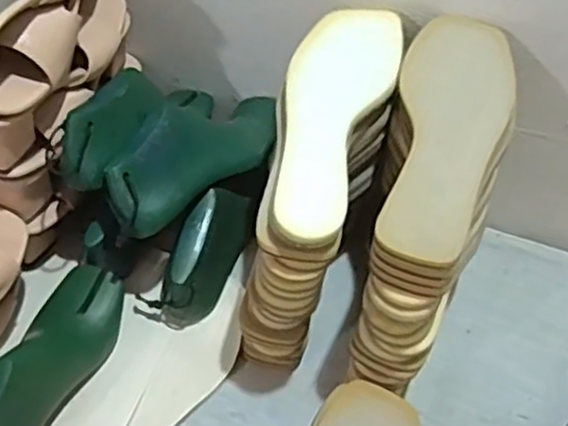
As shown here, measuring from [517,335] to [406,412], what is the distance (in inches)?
7.76

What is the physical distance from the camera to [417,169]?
0.527m

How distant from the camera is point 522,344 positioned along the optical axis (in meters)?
0.708

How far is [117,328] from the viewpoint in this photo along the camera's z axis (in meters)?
0.673

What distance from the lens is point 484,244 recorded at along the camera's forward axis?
778mm

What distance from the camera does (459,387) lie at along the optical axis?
2.223 feet

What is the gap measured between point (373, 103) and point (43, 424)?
1.283 feet

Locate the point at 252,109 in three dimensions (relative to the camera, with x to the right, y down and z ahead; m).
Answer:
(-0.037, -0.110, 0.772)

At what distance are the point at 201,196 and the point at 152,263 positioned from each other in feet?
0.343

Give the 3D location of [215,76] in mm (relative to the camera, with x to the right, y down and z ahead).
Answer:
(-79, -152, 801)

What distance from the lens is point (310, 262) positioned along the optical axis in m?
0.512

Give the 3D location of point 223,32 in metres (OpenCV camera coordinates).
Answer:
(-0.064, -0.179, 0.719)

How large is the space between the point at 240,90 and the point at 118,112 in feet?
0.553

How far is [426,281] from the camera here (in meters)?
0.498

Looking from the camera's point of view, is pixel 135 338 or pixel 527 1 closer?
pixel 527 1

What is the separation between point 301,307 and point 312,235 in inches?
3.83

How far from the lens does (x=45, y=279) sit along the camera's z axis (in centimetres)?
72.7

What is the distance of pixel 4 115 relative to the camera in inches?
21.81

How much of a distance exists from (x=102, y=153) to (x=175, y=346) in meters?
0.200
